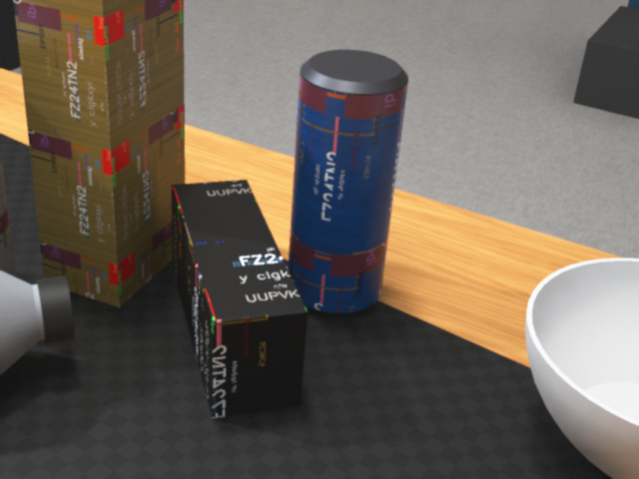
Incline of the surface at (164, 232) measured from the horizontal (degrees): 90°
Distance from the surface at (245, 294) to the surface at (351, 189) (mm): 81 mm
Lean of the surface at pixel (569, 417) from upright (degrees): 20°
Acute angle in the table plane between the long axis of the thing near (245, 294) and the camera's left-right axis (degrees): 74°
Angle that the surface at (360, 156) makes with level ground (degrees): 90°
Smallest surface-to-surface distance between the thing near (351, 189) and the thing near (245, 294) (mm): 16 mm
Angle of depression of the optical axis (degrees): 31°
